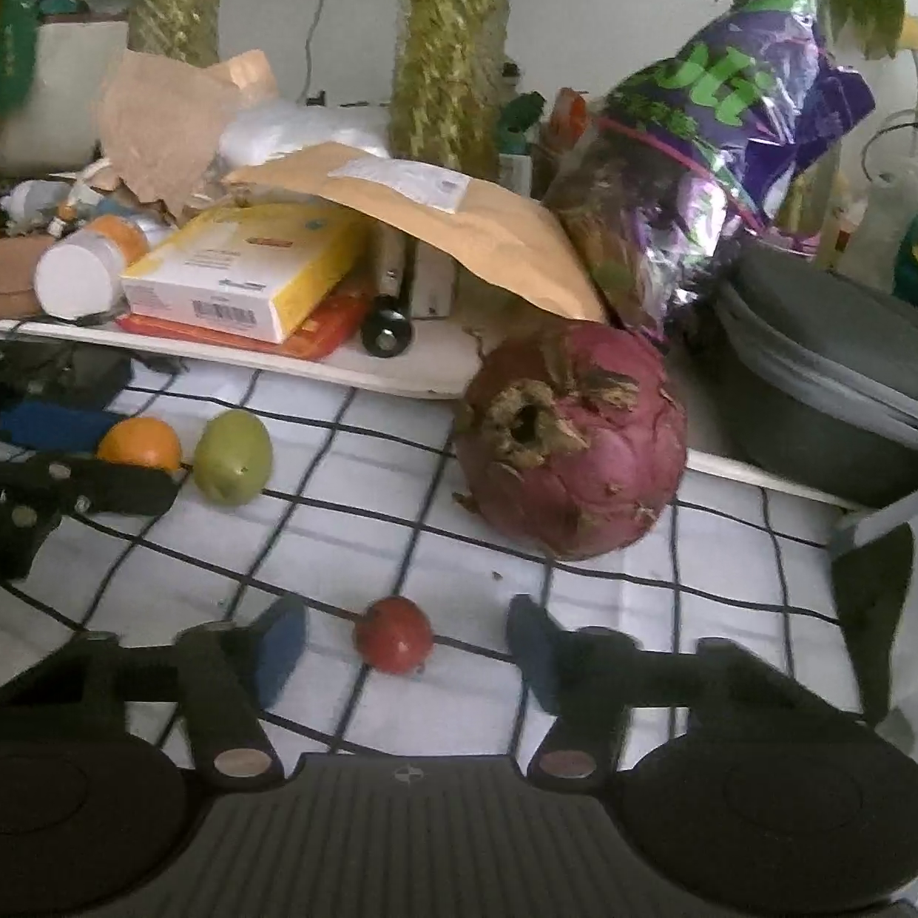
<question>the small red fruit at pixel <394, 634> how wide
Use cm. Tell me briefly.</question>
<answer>2 cm or so.</answer>
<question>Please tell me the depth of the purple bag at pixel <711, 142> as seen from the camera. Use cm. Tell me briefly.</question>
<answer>Somewhere near 19 cm.</answer>
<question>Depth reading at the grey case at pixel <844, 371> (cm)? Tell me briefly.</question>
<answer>Estimated at 15 cm.</answer>
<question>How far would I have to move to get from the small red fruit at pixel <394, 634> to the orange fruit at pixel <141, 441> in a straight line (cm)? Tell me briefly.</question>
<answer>Around 11 cm, point to point.</answer>
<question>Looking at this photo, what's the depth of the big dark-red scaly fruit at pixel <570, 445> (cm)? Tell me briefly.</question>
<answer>Roughly 14 cm.</answer>
